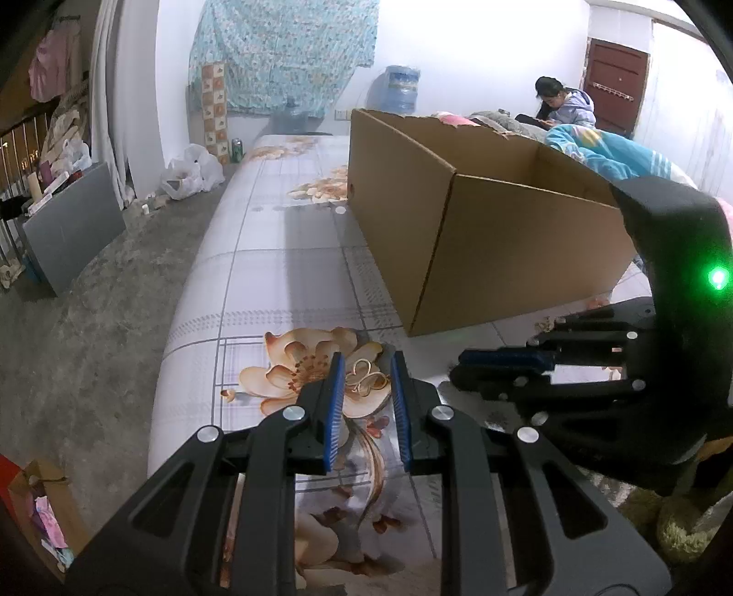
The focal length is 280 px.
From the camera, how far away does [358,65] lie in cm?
157.6

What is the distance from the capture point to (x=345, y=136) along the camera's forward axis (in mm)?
640

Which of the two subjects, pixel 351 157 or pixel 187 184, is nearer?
pixel 351 157

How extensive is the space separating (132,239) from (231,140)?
1.131 metres

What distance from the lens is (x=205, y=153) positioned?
143.8 centimetres

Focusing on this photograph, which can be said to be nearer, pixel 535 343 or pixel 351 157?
pixel 535 343

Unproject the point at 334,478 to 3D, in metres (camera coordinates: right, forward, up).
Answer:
(-0.017, 0.115, -0.091)

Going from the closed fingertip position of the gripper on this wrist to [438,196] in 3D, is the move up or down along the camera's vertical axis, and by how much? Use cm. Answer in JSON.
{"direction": "up", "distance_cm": 8.0}

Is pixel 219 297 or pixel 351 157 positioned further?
pixel 351 157

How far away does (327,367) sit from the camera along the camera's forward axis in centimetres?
16.4

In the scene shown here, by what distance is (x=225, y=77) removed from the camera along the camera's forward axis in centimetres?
137.0

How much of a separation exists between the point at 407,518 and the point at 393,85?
2.189 m

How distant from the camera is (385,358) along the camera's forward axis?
0.176 metres

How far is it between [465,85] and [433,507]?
2.499m

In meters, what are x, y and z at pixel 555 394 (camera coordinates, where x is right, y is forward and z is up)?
(0.083, 0.098, -0.045)

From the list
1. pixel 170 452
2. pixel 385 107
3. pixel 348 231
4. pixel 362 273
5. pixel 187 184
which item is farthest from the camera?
pixel 385 107

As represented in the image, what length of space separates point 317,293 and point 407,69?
2.061m

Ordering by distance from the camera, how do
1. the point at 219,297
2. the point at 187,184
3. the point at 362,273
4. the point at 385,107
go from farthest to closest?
the point at 385,107, the point at 187,184, the point at 362,273, the point at 219,297

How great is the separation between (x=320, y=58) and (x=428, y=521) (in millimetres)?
2287

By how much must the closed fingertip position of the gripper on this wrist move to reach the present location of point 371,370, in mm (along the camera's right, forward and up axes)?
(2, 37, -13)

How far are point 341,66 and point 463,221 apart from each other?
2.160 meters

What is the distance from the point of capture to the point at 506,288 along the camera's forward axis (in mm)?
178

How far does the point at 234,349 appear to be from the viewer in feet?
0.531

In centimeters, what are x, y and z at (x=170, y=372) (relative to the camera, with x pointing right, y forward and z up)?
(-13.0, 14.6, -5.3)

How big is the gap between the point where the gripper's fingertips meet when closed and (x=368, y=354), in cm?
4.6

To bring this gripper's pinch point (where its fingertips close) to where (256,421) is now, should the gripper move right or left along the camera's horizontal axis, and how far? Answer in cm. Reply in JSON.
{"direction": "left", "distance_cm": 6.0}

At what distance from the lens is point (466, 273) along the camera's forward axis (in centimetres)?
15.7
